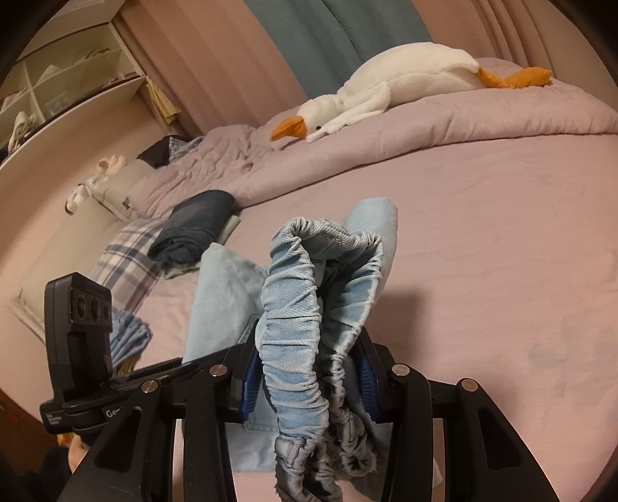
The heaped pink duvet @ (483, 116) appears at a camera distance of 12.6 inches.
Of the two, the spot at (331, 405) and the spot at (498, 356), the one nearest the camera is the spot at (331, 405).
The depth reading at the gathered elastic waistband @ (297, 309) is 3.1 inches.
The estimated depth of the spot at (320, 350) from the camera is 3.5 inches.
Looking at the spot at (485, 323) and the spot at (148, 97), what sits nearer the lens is the spot at (485, 323).
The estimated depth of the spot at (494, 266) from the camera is 7.1 inches.
